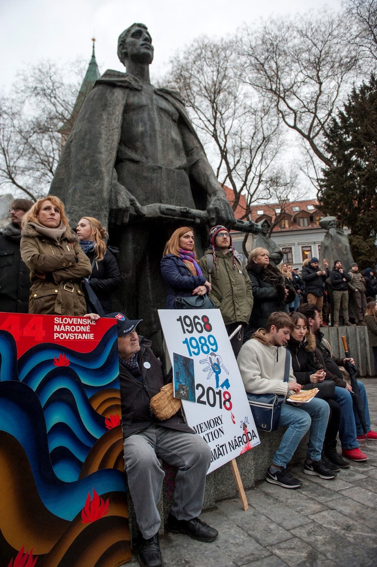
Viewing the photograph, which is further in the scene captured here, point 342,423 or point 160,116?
point 160,116

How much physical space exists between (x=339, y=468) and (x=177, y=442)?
5.59ft

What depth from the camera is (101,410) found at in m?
2.54

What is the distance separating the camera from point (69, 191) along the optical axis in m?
4.43

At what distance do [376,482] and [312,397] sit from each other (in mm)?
787

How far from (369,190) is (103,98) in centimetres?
2098

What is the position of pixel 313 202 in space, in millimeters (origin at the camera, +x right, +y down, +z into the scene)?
(14924, -9704, 54312)

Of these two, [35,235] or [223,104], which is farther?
[223,104]

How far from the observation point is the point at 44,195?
1964cm

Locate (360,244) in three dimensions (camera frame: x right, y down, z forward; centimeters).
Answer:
(815, -184, 2155)

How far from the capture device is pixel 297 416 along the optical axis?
3621 mm

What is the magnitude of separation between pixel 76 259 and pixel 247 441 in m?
1.83

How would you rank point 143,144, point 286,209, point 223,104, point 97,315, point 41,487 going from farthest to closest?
point 286,209, point 223,104, point 143,144, point 97,315, point 41,487

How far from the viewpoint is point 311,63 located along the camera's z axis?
19812 millimetres

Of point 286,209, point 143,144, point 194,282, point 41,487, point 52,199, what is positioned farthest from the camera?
point 286,209

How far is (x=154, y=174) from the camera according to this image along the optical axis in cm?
476

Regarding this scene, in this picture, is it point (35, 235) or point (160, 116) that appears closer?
point (35, 235)

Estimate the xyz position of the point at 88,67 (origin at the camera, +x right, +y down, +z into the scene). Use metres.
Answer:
(-5.11, -11.08, 23.33)

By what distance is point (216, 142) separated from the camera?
70.5 feet

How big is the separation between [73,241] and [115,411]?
1.32 m

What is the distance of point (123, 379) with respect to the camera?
2898mm

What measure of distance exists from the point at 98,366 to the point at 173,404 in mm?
657

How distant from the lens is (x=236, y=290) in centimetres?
430
